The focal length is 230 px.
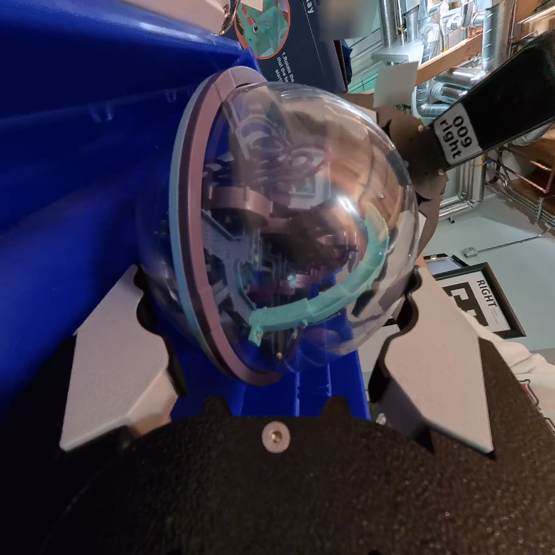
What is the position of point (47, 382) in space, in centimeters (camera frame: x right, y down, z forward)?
(-6.4, 2.9, 6.5)

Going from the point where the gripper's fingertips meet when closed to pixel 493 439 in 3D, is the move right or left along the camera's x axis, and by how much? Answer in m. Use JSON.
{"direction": "right", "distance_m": 0.050}

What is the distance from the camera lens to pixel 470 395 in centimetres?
6.2

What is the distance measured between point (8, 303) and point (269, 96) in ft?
0.44

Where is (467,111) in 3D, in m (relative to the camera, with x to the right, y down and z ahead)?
(0.137, -0.120, 0.168)

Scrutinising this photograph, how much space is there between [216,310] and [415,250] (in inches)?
3.67

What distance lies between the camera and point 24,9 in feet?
0.10

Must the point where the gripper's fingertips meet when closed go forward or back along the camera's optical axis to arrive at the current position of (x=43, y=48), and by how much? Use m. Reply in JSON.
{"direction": "back", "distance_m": 0.113}

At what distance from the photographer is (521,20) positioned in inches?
103.46

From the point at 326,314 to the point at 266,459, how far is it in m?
0.06

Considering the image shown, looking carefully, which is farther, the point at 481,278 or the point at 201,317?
the point at 481,278

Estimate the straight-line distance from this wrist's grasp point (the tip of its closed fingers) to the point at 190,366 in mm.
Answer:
97

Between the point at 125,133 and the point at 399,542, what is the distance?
150 millimetres

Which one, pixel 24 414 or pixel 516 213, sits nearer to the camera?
pixel 24 414

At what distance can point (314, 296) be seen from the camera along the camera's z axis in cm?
9.0

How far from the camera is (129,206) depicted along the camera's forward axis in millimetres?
156

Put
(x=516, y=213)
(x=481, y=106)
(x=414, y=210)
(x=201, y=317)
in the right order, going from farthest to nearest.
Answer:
1. (x=516, y=213)
2. (x=481, y=106)
3. (x=414, y=210)
4. (x=201, y=317)

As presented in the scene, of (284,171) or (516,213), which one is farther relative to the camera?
(516,213)

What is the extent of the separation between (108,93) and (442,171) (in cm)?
23.7

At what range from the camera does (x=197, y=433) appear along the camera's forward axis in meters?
0.05

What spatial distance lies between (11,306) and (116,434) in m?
0.08

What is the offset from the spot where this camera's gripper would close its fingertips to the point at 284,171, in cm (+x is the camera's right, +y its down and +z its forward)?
(0.3, -2.5, -6.6)

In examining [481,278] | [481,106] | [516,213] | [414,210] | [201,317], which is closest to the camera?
[201,317]

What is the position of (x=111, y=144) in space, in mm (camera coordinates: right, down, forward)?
(-72, -57, 101)

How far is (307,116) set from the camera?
0.09 m

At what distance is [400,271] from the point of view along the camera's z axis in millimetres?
104

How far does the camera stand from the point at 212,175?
8.3 centimetres
